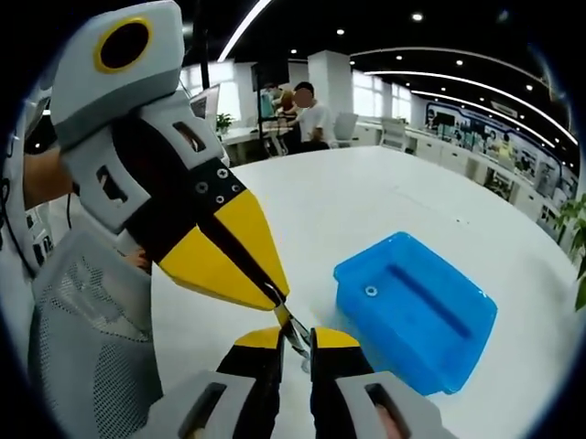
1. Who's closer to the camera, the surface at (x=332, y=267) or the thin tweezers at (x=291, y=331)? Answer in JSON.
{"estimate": "thin tweezers at (x=291, y=331)"}
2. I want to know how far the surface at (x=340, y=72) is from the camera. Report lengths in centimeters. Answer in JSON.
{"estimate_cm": 251.6}
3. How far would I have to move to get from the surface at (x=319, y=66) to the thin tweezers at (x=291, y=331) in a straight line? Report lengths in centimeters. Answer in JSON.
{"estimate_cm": 375.7}
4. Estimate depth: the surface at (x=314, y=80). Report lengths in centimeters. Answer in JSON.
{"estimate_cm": 267.0}
